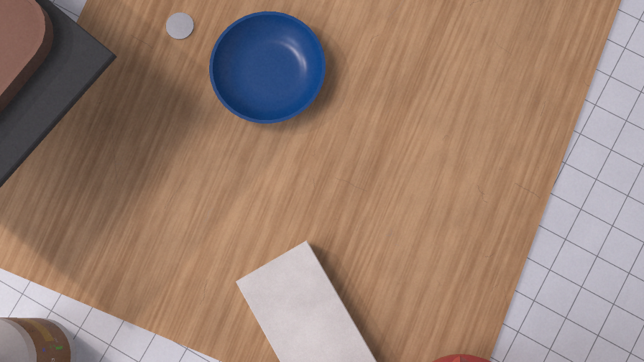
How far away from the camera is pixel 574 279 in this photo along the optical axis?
68.4 cm

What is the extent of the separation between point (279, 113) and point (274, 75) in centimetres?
3.7

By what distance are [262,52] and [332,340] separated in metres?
0.257

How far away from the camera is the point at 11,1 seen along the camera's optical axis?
603mm

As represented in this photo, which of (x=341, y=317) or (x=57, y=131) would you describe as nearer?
(x=341, y=317)

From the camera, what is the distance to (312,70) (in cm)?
71.0

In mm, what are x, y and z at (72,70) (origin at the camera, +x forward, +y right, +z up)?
(595, -181, 80)

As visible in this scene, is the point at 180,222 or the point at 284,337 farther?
the point at 180,222

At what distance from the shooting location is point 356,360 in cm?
65.3

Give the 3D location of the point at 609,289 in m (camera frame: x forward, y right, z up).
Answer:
(0.682, 0.240, -0.090)

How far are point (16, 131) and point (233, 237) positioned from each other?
199 mm

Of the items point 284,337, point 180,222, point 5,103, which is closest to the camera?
point 5,103

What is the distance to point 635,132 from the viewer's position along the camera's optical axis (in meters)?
0.703

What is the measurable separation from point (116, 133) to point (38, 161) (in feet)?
0.238

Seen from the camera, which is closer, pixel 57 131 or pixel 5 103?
pixel 5 103

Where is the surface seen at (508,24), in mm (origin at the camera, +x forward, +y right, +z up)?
(721, 165, 138)

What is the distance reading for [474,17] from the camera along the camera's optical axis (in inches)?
28.47

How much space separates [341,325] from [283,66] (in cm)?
23.1

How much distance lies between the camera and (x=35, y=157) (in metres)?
0.715

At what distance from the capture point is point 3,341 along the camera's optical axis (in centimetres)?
57.5

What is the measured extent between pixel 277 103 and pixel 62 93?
7.51 inches

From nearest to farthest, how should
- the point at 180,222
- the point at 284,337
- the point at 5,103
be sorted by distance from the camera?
the point at 5,103, the point at 284,337, the point at 180,222

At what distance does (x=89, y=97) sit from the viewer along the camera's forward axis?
723 millimetres
